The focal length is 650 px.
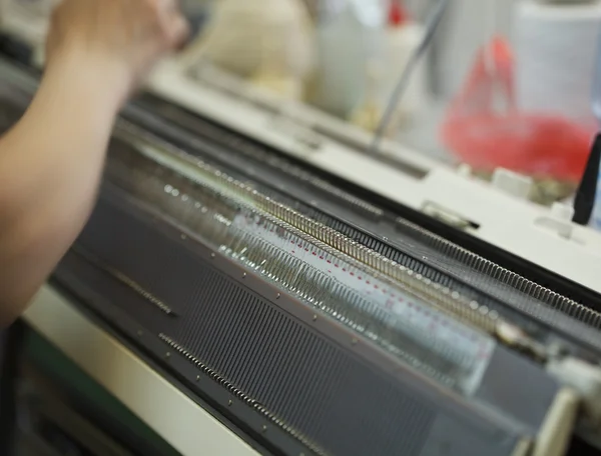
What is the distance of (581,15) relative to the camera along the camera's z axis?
3.14 ft

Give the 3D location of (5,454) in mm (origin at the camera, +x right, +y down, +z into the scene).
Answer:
(-411, 316, 911)

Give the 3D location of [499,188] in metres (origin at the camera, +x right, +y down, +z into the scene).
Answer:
(0.25, -0.05, 0.82)

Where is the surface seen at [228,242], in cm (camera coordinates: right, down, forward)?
(-8, 2, 70)

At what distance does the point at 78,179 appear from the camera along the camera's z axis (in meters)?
0.63

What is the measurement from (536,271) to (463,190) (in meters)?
0.16

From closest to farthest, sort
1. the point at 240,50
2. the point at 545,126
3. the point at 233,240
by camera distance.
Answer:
the point at 233,240 < the point at 545,126 < the point at 240,50

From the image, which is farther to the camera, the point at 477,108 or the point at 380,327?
the point at 477,108

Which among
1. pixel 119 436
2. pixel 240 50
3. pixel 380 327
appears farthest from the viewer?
pixel 240 50

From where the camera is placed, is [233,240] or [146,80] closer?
[233,240]

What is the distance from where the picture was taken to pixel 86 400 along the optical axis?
2.81 ft

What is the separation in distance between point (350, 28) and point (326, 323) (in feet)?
2.36

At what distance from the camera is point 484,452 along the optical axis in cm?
51

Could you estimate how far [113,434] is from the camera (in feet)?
2.74

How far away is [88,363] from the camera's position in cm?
77

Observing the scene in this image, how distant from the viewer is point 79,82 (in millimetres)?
699

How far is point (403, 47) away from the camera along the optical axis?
1172 mm

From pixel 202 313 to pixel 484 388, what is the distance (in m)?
0.30

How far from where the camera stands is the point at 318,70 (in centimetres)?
120

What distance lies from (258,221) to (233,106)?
358 mm

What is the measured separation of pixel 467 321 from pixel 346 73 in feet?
2.33

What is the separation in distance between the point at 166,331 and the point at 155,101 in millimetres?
443

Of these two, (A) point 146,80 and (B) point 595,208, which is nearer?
(B) point 595,208
